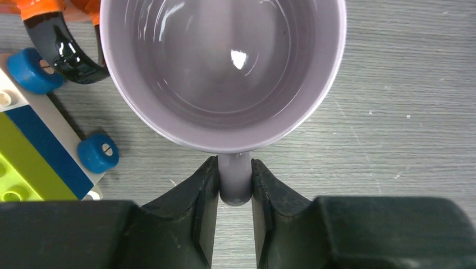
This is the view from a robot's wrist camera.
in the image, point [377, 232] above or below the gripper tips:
Below.
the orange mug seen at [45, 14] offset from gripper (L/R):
71 millimeters left.
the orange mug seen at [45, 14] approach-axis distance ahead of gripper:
13 millimeters.
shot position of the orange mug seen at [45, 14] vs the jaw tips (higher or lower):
Higher.
